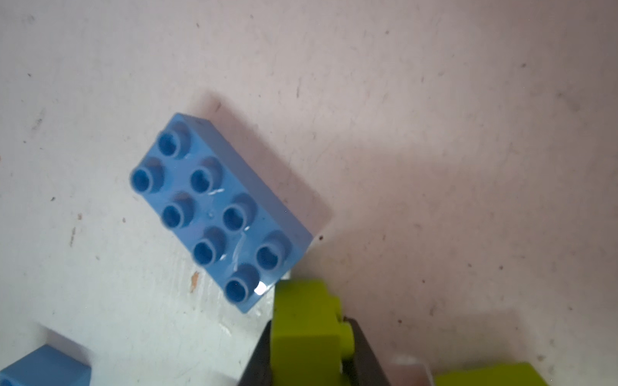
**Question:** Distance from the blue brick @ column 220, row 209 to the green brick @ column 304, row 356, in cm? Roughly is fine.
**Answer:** 5 centimeters.

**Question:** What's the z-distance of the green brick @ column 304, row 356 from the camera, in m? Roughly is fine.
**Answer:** 0.07 meters.

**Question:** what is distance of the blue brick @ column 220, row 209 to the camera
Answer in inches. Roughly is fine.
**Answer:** 4 inches.

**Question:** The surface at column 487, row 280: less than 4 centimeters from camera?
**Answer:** No.

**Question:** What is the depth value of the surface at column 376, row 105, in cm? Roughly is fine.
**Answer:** 9 centimeters.

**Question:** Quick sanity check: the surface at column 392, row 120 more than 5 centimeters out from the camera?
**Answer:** Yes.

